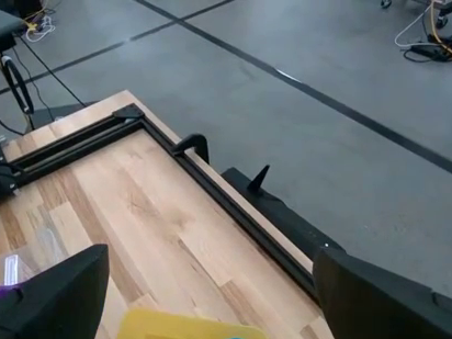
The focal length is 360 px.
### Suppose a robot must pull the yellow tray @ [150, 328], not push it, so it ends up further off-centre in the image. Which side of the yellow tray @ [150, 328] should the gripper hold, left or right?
Left

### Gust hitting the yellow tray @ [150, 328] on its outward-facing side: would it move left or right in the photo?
Right

